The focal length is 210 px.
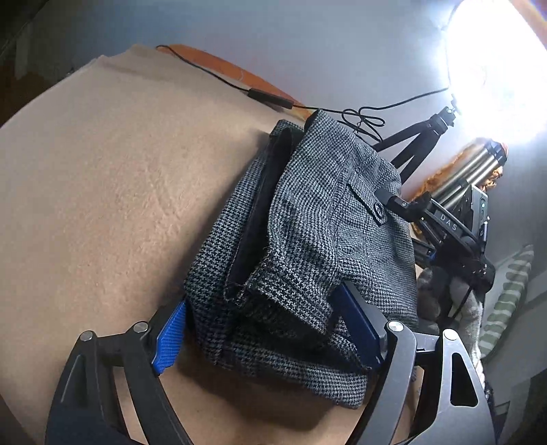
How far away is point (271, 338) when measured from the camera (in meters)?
0.096

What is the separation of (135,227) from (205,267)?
56mm

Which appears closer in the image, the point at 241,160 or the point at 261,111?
the point at 241,160

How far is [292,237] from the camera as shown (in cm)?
10.9

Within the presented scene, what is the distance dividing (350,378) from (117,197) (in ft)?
0.605

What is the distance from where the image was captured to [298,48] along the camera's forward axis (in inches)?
10.85

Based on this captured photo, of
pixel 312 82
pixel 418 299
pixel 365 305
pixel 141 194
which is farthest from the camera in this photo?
pixel 312 82

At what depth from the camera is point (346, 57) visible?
0.265 meters

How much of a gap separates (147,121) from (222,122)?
0.080 meters

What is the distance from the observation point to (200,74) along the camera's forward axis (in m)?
0.236

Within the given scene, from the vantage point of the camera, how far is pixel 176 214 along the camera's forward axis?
5.19 inches

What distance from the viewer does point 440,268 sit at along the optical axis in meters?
0.169

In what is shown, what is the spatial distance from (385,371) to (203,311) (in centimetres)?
8.4

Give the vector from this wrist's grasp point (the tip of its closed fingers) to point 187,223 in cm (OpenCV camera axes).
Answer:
(-5.5, -3.7, 0.2)

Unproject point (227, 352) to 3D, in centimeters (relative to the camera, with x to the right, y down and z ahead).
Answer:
(-2.1, 6.1, 8.9)

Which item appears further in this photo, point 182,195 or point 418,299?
point 418,299

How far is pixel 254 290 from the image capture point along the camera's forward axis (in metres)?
0.088

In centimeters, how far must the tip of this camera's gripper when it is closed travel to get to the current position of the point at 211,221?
5.9

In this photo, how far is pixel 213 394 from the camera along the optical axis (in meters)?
0.089

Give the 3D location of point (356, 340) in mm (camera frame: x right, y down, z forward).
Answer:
(38, 50, 77)

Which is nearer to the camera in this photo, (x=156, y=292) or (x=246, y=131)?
(x=156, y=292)

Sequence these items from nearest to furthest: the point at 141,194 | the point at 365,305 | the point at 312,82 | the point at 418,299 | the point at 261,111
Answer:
the point at 365,305 < the point at 141,194 < the point at 418,299 < the point at 261,111 < the point at 312,82

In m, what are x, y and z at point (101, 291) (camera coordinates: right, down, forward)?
(-0.094, 0.035, 0.084)

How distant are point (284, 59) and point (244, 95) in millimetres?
144

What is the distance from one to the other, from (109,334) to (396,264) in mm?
224

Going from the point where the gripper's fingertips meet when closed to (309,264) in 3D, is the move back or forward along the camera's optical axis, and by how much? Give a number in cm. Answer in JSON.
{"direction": "back", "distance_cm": 2.7}

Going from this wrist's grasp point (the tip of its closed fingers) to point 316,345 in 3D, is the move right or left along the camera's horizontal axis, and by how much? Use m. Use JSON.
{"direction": "right", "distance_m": 0.024}
